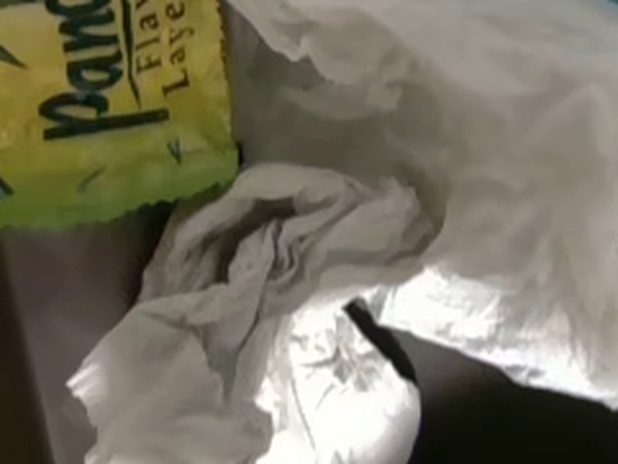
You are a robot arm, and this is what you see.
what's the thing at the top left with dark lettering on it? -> It's a yellow-green packet or wrapper with printed text.
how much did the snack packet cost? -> can't tell from the photo
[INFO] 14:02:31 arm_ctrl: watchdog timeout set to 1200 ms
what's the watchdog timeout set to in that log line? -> The watchdog timeout is set to 1200 ms.
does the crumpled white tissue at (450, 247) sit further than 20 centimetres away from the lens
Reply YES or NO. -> NO
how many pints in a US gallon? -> 8 pints
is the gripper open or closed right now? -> I can't tell, since no gripper fingers are clearly visible in this shot.
